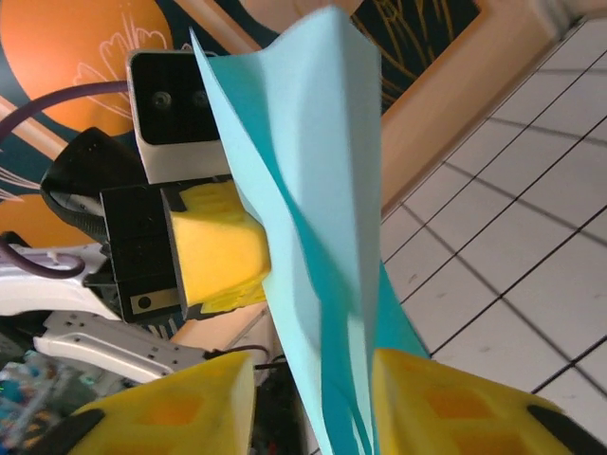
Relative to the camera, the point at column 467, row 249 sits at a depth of 47.6 cm.
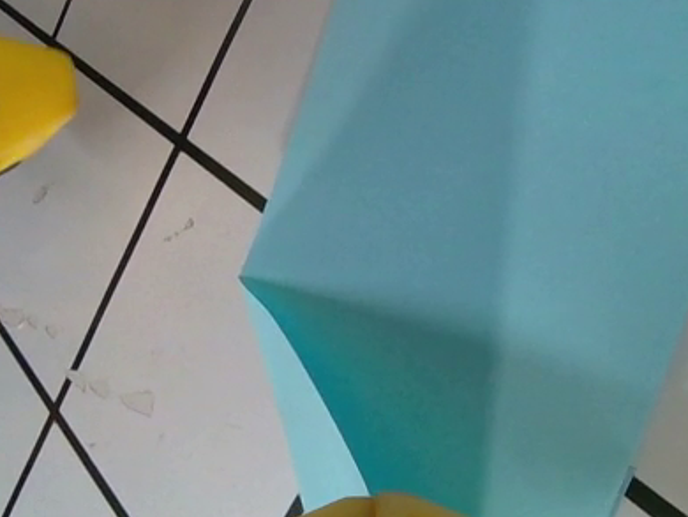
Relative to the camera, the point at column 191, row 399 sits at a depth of 19.2 cm.
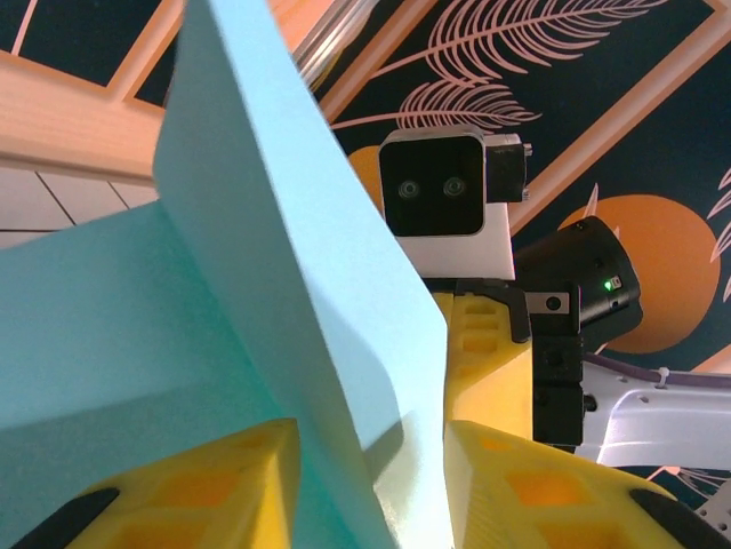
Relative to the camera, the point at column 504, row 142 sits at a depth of 17.8 cm.
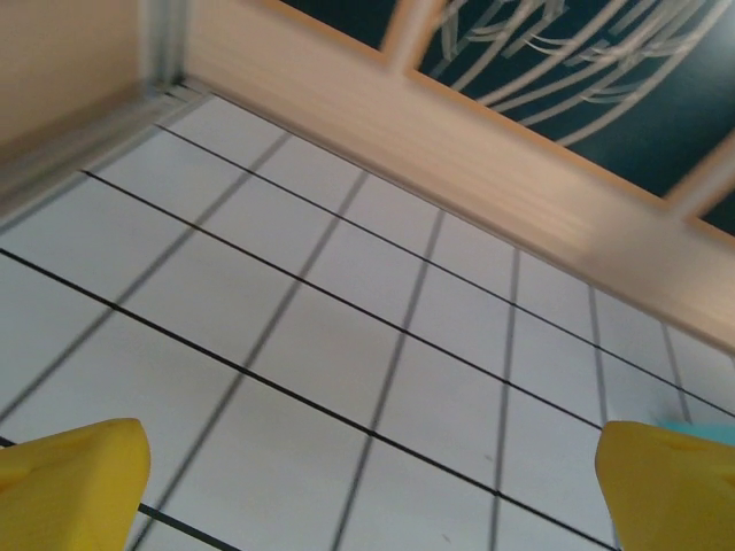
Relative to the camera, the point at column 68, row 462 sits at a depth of 7.3 cm.
